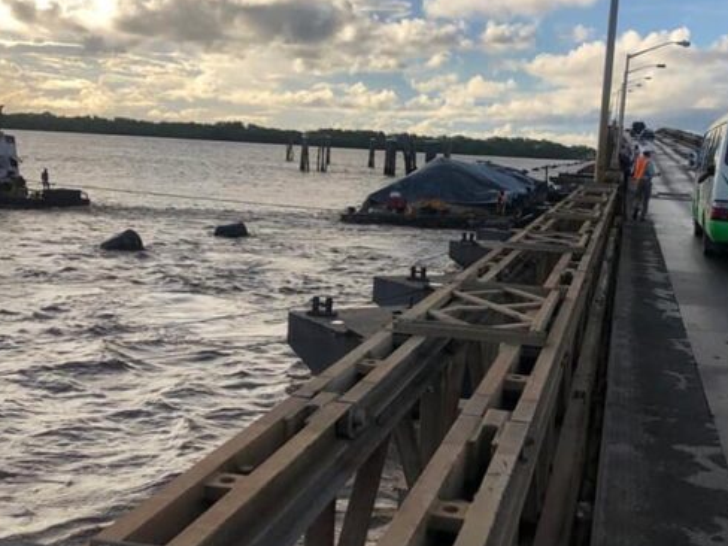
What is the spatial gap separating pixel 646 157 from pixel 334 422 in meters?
22.2

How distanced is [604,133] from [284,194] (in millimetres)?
51857

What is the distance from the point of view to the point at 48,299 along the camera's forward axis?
23353 millimetres

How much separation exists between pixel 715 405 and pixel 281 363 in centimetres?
1024

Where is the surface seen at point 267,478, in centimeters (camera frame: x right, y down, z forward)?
(-35, 76, 316)

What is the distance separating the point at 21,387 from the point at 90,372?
1.25 meters

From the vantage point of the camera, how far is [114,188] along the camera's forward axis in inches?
2849

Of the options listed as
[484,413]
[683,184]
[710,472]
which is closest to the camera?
[484,413]

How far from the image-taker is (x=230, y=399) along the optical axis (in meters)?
13.9

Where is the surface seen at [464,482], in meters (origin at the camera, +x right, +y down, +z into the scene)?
(0.42, 0.86, 3.44)

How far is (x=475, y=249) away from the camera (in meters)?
16.3

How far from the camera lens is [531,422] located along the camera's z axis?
148 inches

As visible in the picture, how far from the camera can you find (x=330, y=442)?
3755 millimetres

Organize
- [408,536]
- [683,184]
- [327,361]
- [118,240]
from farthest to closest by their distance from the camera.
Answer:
[683,184] → [118,240] → [327,361] → [408,536]

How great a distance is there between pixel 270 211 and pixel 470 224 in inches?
689

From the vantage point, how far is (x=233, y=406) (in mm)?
13465

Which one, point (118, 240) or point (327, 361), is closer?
point (327, 361)

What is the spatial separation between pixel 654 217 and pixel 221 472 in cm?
2512

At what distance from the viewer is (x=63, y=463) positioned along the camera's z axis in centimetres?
1117

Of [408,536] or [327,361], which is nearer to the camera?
[408,536]

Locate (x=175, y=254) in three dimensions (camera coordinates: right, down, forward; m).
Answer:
(-7.29, -0.74, 33.27)

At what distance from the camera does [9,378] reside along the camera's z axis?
15.3 m
